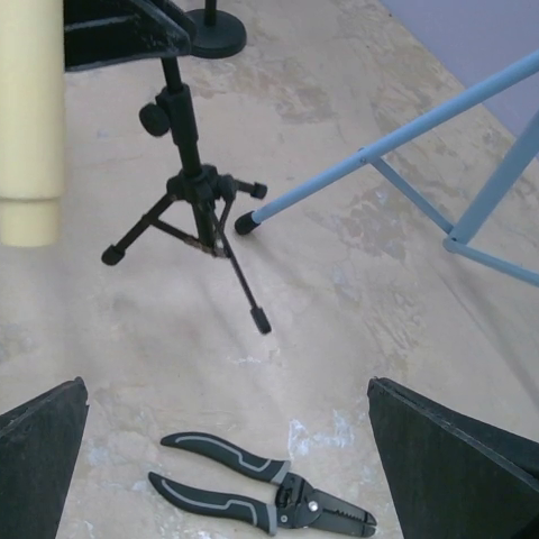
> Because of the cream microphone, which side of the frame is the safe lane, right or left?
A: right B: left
A
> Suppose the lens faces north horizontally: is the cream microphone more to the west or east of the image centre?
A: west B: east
A
